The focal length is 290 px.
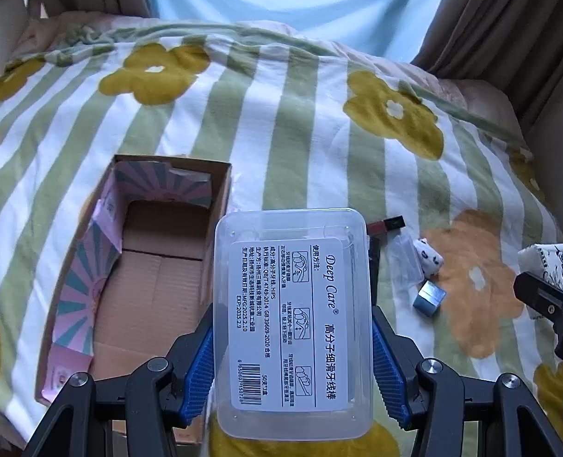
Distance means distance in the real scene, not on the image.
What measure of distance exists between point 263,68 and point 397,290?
0.557 meters

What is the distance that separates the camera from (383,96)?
1.916ft

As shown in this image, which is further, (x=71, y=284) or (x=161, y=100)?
(x=161, y=100)

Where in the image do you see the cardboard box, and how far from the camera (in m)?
[156, 279], 0.354 m

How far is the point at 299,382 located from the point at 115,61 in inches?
32.60

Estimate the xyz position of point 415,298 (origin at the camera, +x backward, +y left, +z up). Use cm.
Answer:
(-41.2, -21.5, -11.1)

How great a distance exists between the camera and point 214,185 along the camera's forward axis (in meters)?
0.374

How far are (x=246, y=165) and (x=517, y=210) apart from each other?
0.570 m

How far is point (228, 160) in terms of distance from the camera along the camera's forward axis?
476 millimetres

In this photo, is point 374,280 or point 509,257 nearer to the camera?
point 374,280

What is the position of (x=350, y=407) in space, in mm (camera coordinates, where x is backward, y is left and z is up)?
(-84, -24, -63)

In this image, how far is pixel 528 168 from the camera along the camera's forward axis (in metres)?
0.651

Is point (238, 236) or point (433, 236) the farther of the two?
point (433, 236)

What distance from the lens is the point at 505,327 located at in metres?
0.383

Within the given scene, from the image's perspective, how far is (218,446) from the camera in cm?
24.4

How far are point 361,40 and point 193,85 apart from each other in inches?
29.48

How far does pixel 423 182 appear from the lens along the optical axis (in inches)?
19.11

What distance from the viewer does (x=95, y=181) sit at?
0.406 meters

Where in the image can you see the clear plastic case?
[293, 320]
